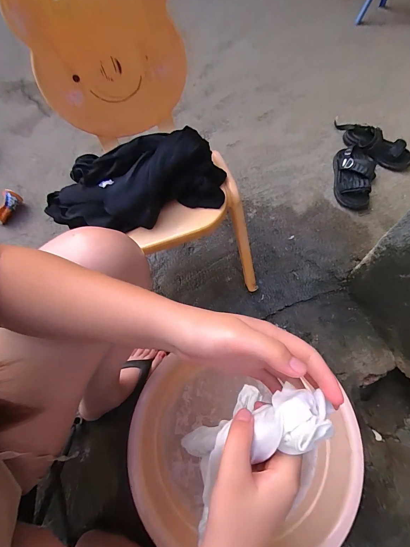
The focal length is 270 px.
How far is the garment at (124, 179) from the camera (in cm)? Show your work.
Opposite edges: (44, 212), (212, 162)
Actual size ≈ 34.0 cm
Size in pixels = sqrt((212 - 44)^2 + (212 - 162)^2) = 175 px
Depth = focal length * actual size / size in pixels = 270 * 34.0 / 175 = 52.5 cm
